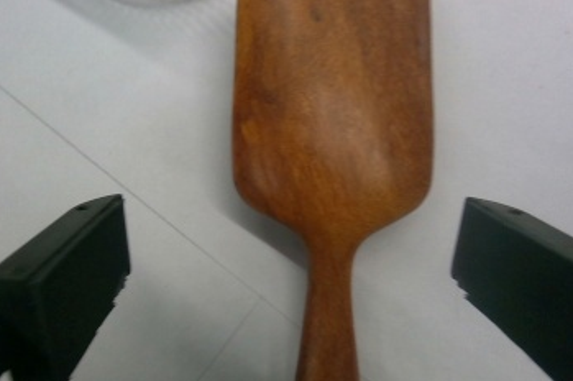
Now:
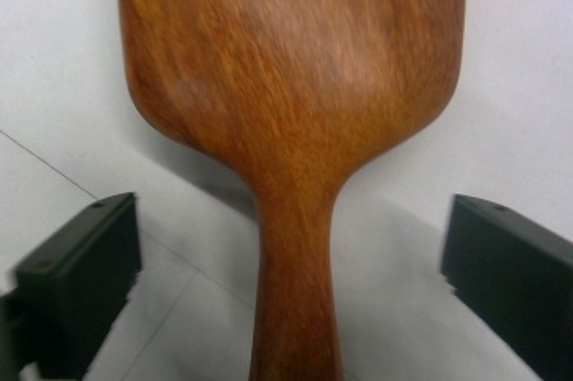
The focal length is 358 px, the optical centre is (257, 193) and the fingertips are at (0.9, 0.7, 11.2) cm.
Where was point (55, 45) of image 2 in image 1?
[174, 143]
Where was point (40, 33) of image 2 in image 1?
[165, 136]
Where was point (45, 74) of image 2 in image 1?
[166, 162]
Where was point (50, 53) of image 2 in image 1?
[171, 148]
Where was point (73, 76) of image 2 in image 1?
[184, 163]
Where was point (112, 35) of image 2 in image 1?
[214, 140]
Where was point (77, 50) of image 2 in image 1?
[189, 147]
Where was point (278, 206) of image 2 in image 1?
[321, 255]
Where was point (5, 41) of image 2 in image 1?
[144, 140]
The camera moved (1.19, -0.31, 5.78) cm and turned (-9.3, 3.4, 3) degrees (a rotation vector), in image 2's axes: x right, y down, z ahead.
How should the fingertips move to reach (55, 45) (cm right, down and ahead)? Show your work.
Match in image 1: (174, 143)
Lens distortion: small
Corrected for the turn = (174, 143) rotated by (9.3, -3.4, -3) degrees = (144, 86)
Shift in x = 144 − 55 = 89 px
Pixels from centre = 144 − 257 = -113 px
Depth = (focal length × move right − pixels from centre × move ahead) ÷ shift = (358 × 1.19 − (-113) × 5.78) ÷ 89 = (426.02 − (-653.14)) ÷ 89 = 1079.16 ÷ 89 = 12.1 cm
Right of the camera = (x − centre x) × depth ÷ focal length = (55 − 257) × 12.1 ÷ 358 = -6.8 cm
Down from the camera = (y − centre y) × depth ÷ focal length = (45 − 193) × 12.1 ÷ 358 = -5.0 cm
From the fingertips = (right, down, depth) − fingertips = (-6.8, -5.0, 12.1) − (0.9, 0.7, 11.2) = (-7.7, -5.7, 0.9) cm
Between the fingers? no
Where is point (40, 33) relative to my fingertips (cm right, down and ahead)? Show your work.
Match in image 1: (165, 136)
Lens distortion: small
Corrected for the turn = (165, 136) rotated by (9.3, -3.4, -3) degrees = (133, 79)
Shift in x = 133 − 40 = 93 px
Pixels from centre = 133 − 257 = -124 px
Depth = (focal length × move right − pixels from centre × move ahead) ÷ shift = (358 × 1.19 − (-124) × 5.78) ÷ 93 = (426.02 − (-716.72)) ÷ 93 = 1142.74 ÷ 93 = 12.3 cm
Right of the camera = (x − centre x) × depth ÷ focal length = (40 − 257) × 12.3 ÷ 358 = -7.5 cm
Down from the camera = (y − centre y) × depth ÷ focal length = (33 − 193) × 12.3 ÷ 358 = -5.5 cm
From the fingertips = (right, down, depth) − fingertips = (-7.5, -5.5, 12.3) − (0.9, 0.7, 11.2) = (-8.4, -6.2, 1.1) cm
Between the fingers? no
